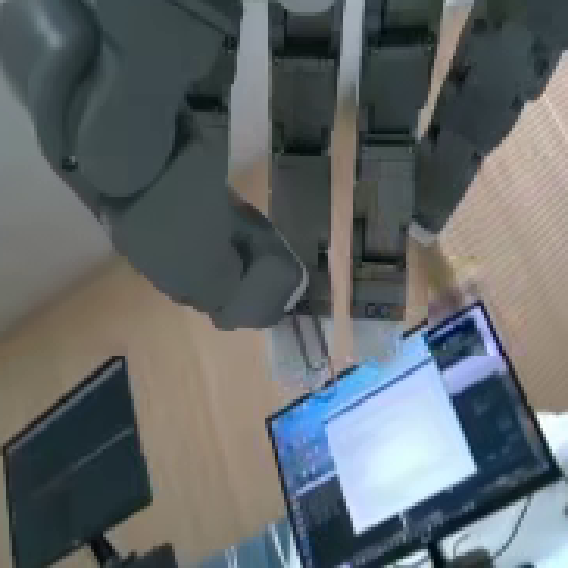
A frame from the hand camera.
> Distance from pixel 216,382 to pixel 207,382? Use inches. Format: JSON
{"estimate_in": 2.7}
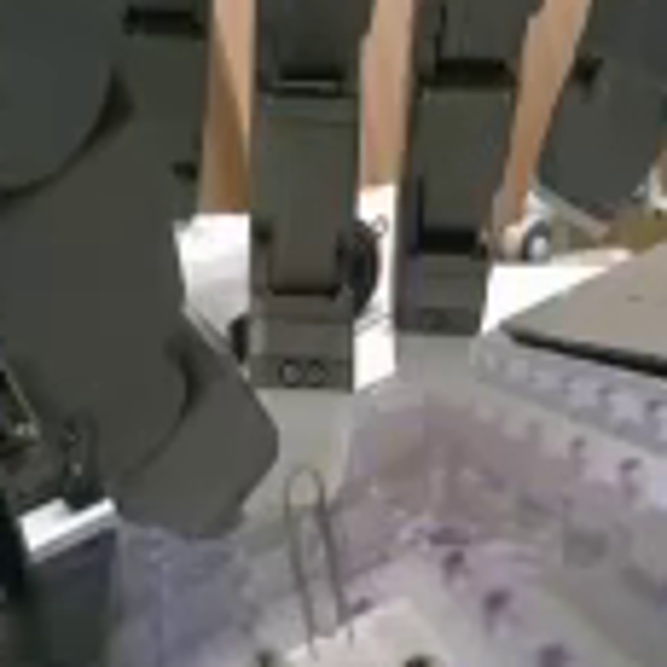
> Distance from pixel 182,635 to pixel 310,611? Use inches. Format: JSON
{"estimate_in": 1.6}
